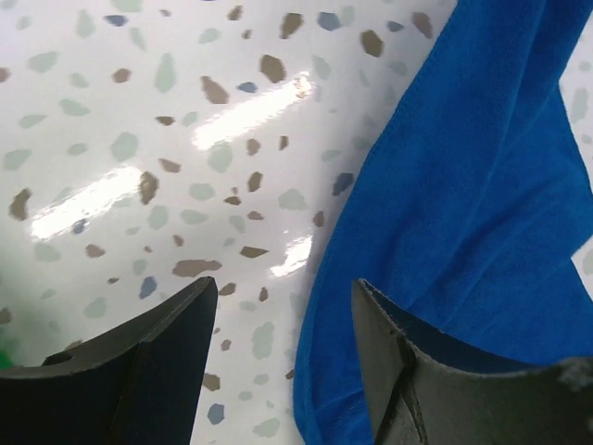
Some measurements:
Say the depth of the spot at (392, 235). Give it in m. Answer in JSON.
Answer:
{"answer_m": 0.255}
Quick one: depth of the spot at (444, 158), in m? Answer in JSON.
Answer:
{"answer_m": 0.250}
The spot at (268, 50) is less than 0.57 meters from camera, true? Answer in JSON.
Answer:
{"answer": true}
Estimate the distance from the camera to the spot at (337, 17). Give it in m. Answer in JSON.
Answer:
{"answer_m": 0.238}
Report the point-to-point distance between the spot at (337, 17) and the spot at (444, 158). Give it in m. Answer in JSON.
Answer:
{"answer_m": 0.119}
